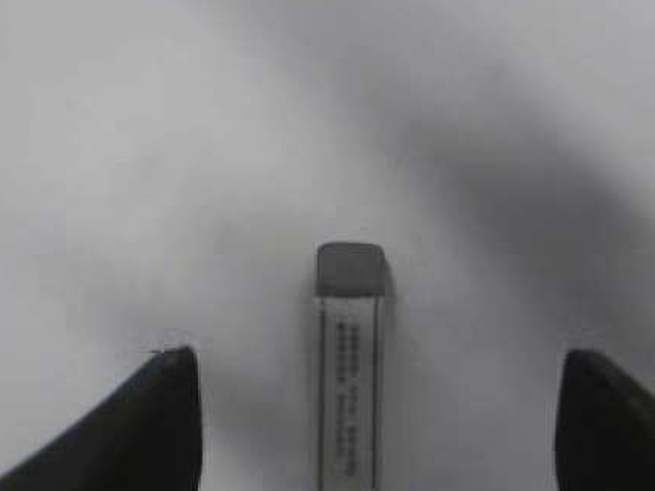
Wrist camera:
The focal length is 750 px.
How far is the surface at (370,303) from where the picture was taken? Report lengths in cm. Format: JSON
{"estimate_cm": 17.1}
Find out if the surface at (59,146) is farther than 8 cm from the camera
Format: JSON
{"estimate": true}
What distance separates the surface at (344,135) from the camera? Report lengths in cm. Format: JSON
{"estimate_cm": 17.0}
